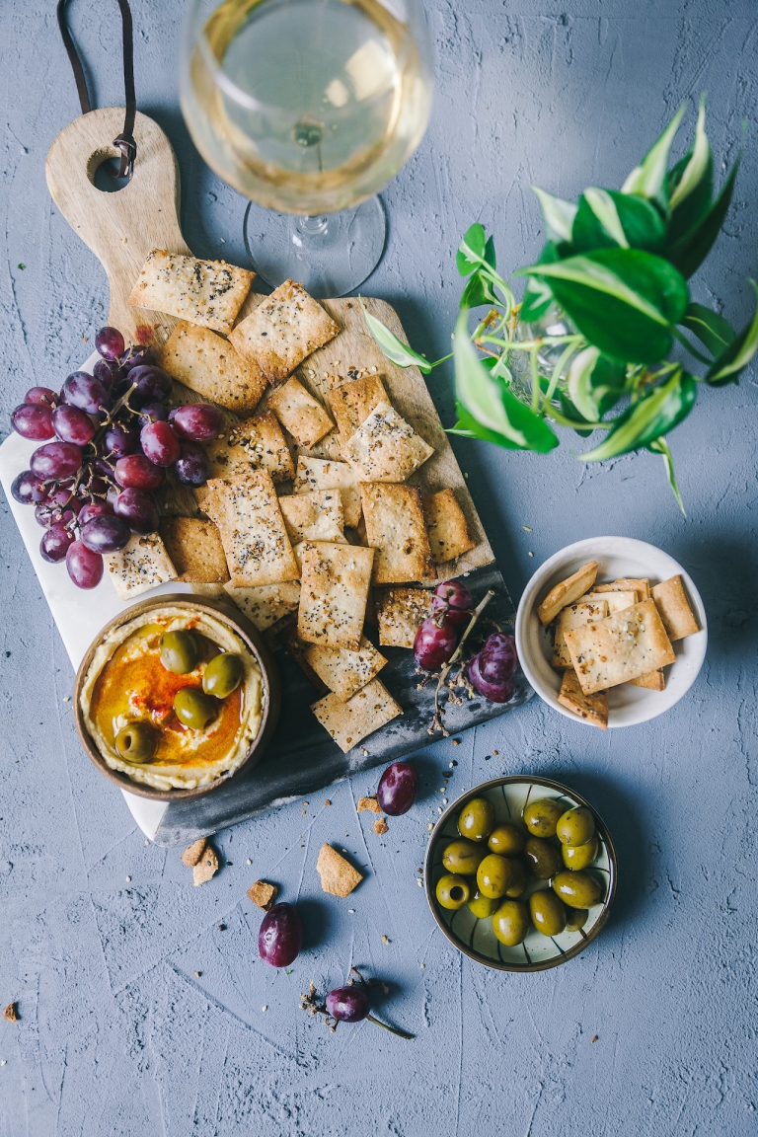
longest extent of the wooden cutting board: 12.8 inches.
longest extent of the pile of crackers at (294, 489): 10.3 inches.
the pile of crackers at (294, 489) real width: 7.0 inches.
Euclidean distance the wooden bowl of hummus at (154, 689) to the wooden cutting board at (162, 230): 9.7 inches.
